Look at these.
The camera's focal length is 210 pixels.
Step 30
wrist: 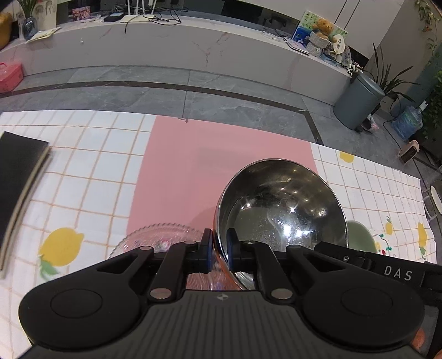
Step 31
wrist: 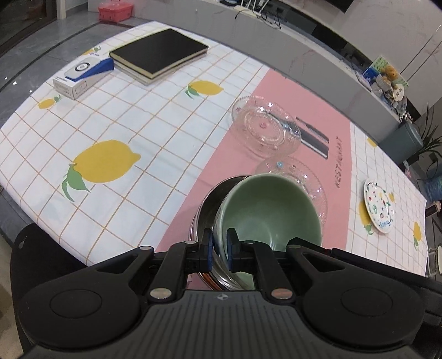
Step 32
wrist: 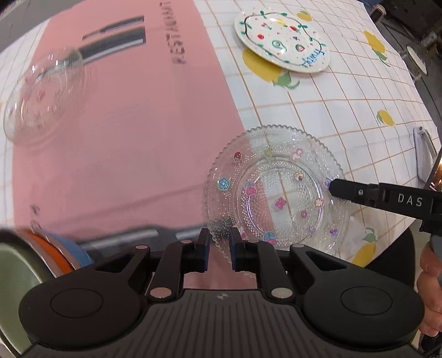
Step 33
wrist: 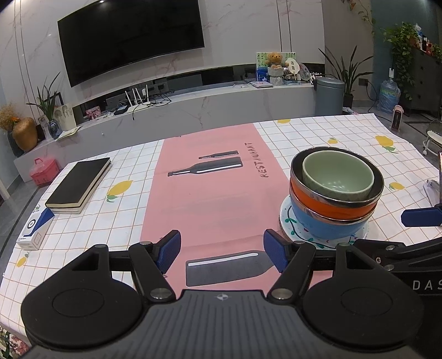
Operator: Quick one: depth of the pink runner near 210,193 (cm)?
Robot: approximately 40 cm
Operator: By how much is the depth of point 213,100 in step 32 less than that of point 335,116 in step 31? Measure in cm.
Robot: 30 cm
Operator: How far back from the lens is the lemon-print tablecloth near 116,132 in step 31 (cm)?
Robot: approximately 28 cm
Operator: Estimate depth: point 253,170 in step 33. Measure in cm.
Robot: approximately 44 cm
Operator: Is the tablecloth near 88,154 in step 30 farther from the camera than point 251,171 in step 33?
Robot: no
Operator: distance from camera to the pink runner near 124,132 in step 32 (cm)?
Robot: approximately 18 cm
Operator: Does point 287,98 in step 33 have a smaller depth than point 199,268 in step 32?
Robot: no
